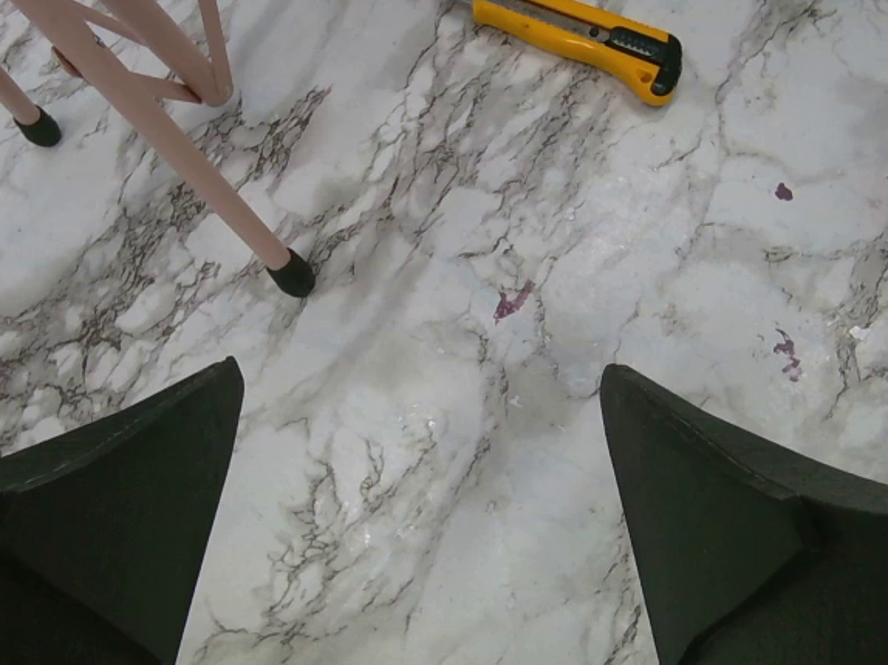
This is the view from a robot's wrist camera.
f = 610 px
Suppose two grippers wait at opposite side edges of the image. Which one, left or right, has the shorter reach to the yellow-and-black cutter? Right
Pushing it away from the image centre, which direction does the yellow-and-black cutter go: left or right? Right
